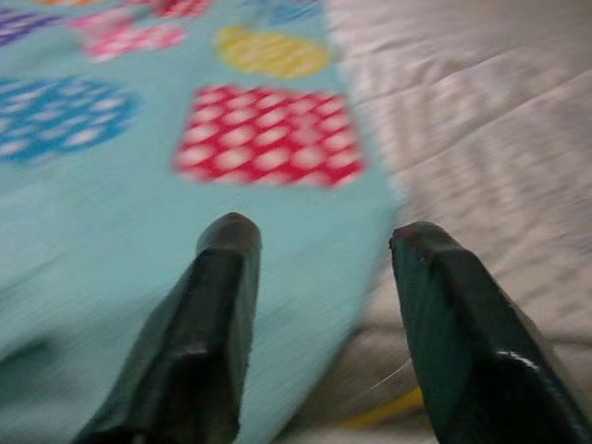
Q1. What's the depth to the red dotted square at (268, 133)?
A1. 11.9 in

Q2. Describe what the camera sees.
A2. Two dark gripper fingers reach in from the bottom of the view over a light blue cloth printed with colourful patterned shapes. To the right of the cloth is a pale, wrinkled surface, with a bit of something yellow near the bottom. Much of the picture is blurry.

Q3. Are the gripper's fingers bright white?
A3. No, the fingers are dark, close to black.

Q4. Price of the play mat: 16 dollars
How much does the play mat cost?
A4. 16 dollars

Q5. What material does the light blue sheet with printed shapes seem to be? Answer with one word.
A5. Fabric

